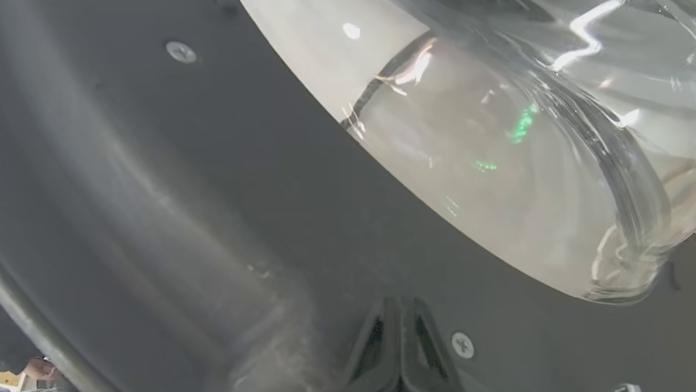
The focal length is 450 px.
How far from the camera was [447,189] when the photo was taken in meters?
0.151

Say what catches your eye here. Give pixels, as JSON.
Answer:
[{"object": "bulging glass bowl", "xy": [532, 139]}]

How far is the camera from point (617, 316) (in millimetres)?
152

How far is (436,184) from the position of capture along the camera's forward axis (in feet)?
0.495

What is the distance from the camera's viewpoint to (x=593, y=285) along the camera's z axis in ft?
0.495

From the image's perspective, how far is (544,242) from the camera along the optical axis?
0.489 feet
